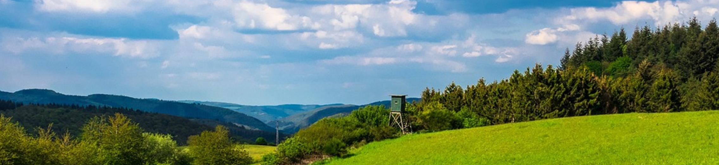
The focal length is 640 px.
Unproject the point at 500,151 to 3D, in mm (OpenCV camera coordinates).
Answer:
(10583, 5182, 48432)

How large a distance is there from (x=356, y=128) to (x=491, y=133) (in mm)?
19259

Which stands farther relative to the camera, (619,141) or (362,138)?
(362,138)

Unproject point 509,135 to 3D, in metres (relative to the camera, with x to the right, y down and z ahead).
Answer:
(13.42, 4.72, 57.67)

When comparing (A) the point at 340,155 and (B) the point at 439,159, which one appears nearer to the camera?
(B) the point at 439,159

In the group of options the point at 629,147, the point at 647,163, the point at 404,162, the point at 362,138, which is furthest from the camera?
the point at 362,138

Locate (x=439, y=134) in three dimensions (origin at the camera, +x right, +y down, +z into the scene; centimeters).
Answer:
(856, 549, 6855)

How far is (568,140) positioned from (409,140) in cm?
2034

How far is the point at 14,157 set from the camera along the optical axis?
67329 mm

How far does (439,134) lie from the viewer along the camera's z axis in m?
67.6

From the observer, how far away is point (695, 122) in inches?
2012

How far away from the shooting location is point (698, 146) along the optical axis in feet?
129

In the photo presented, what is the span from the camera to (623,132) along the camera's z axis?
165 ft

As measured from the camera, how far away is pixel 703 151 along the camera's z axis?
37006mm

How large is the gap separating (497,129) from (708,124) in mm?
19674

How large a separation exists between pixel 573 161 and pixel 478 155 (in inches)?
365

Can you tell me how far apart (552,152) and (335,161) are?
2226 centimetres

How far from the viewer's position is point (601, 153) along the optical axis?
42027 millimetres

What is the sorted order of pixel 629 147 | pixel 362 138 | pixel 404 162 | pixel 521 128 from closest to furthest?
pixel 629 147 < pixel 404 162 < pixel 521 128 < pixel 362 138

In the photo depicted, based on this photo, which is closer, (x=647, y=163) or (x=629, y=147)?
(x=647, y=163)

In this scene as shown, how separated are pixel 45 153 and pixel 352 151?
3642 cm

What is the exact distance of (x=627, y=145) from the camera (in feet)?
143

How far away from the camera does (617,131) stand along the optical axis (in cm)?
5108
